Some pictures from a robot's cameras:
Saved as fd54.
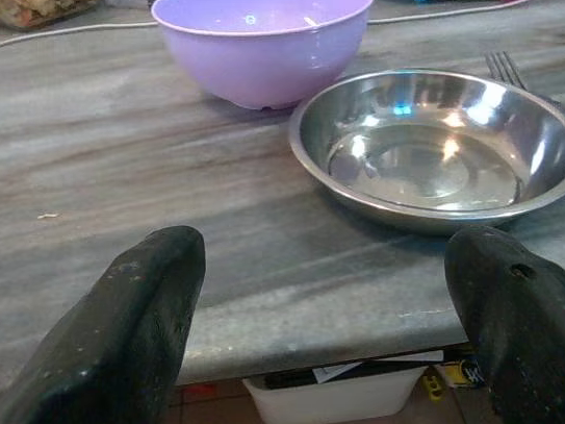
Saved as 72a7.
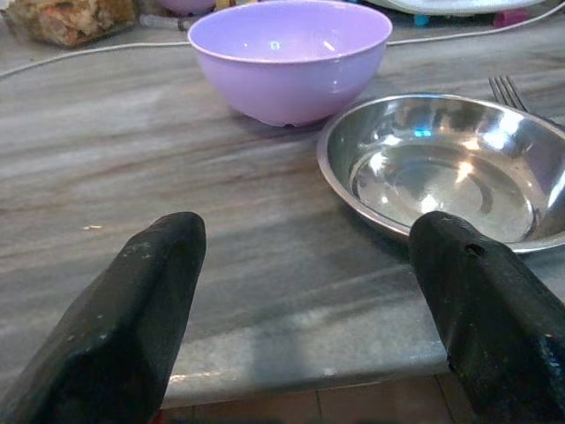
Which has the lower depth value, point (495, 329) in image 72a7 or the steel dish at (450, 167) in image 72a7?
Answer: Point (495, 329) in image 72a7.
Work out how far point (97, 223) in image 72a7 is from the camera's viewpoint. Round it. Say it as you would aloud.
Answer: Twenty centimetres.
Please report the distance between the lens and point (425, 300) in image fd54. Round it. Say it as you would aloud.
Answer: Seventeen centimetres.
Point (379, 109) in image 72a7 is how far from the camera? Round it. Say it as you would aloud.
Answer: Twenty-three centimetres.
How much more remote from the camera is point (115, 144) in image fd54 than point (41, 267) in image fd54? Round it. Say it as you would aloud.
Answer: Eight centimetres.
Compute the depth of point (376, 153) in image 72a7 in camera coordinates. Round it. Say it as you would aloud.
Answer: Twenty-two centimetres.
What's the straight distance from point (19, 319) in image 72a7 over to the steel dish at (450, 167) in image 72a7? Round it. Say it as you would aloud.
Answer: Twenty-four centimetres.
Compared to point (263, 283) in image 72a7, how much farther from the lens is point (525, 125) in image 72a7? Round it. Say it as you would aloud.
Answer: Four centimetres.
